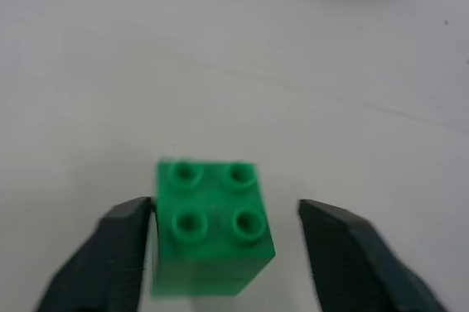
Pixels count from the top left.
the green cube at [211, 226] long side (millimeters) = 44
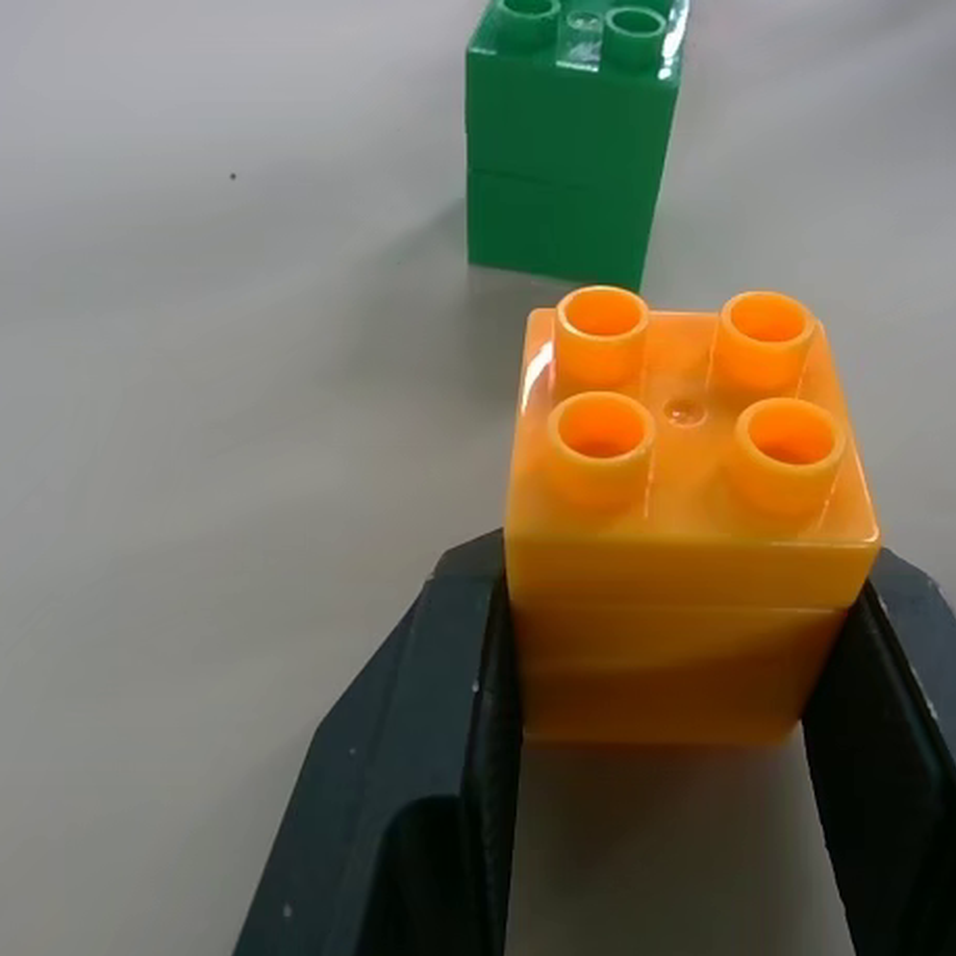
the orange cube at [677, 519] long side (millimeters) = 46
